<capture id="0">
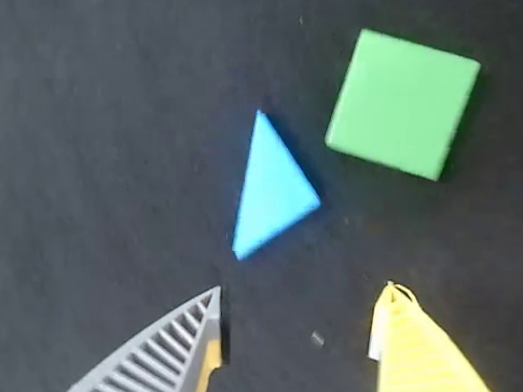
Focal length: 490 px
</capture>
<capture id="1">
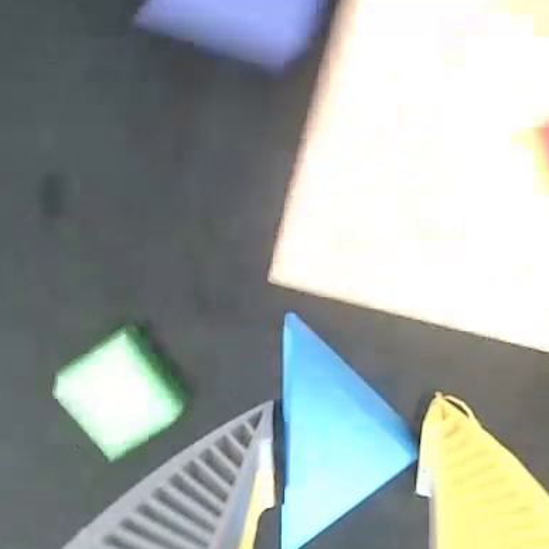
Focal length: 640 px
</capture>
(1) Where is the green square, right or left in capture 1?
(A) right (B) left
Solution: B
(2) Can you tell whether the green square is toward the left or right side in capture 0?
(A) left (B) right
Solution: B
